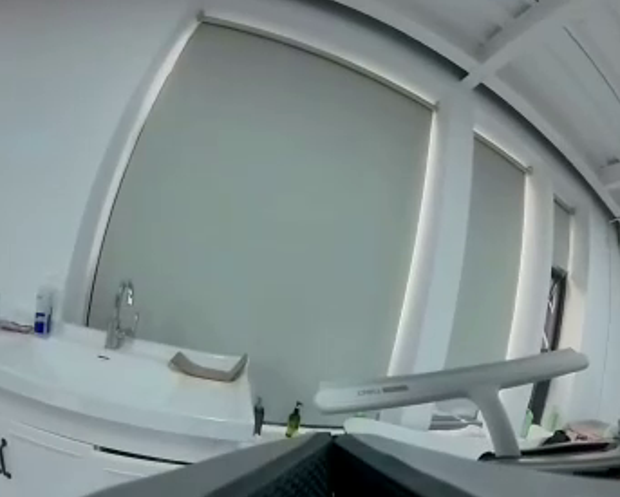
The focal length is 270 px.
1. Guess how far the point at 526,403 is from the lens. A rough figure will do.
1.1 m
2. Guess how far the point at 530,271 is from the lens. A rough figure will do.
1.3 m
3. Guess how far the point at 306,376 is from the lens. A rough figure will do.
1.1 m
